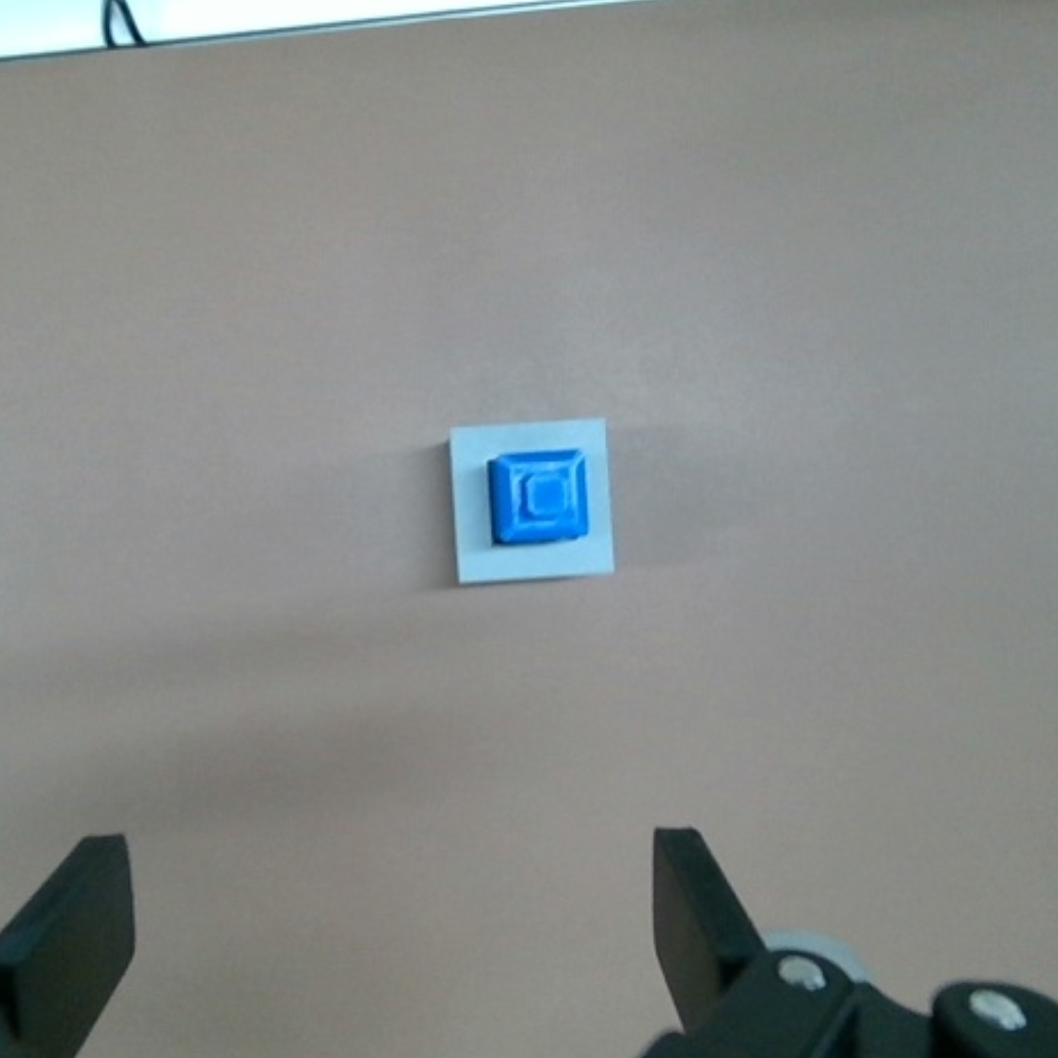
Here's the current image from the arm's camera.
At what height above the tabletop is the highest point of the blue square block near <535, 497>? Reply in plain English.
Its top is 0.107 m up.
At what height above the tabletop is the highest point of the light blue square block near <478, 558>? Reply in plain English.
It reaches 0.079 m.
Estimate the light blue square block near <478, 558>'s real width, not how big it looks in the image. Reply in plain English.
Probably around 0.090 m.
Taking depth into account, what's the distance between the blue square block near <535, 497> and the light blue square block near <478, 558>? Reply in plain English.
Just about 0.054 m.
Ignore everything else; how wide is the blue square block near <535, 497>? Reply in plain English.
Close to 0.052 m.
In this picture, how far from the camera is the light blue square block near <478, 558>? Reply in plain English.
Estimated at 0.514 m.
